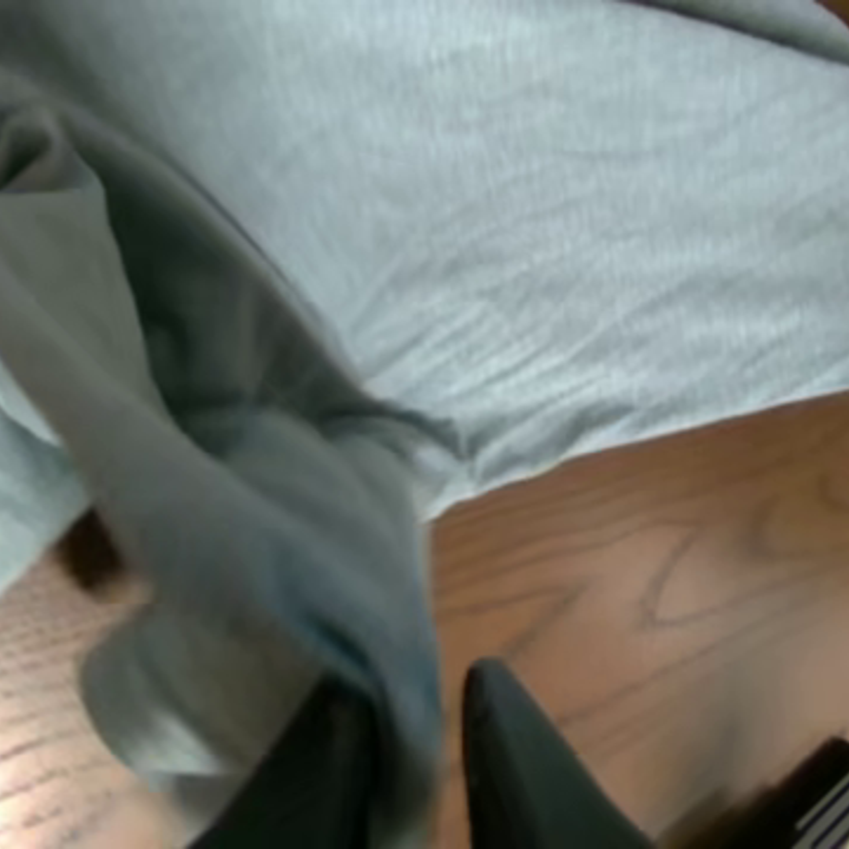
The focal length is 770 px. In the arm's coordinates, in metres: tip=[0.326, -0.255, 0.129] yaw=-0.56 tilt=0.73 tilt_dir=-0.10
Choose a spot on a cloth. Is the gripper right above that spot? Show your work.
Cloth: at (241, 270)
Where the gripper would land: (96, 492)
Offset right in the picture ≈ 0.039 m
Offset up in the picture ≈ 0.057 m
Picture right, in the arm's axes = (cos(yaw), sin(yaw)) = (cos(-0.56), sin(-0.56)) = (0.847, -0.531)
Picture up, in the arm's axes = (-sin(yaw), cos(yaw)) = (0.531, 0.847)
Move = offset right × picture right + offset up × picture up = 0.039 × (0.847, -0.531) + 0.057 × (0.531, 0.847) = (0.063, 0.028) m
New position = tip + move = (0.326, -0.255) + (0.063, 0.028) = (0.389, -0.227) m
Distance to move = √(0.063² + 0.028²) = 0.069 m
Lined up (within 0.02 m)? 0.069 ≥ 0.02, so no
